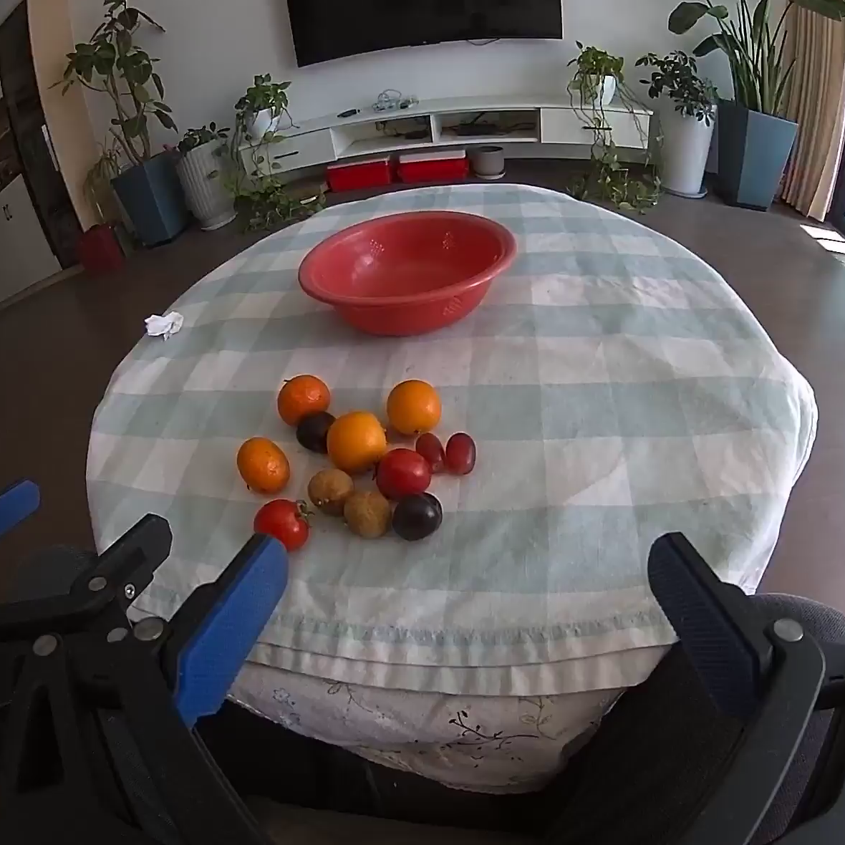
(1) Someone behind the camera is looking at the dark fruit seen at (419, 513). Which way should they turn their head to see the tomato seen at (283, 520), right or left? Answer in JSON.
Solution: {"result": "left"}
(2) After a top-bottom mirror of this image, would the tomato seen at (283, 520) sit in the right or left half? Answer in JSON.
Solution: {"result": "left"}
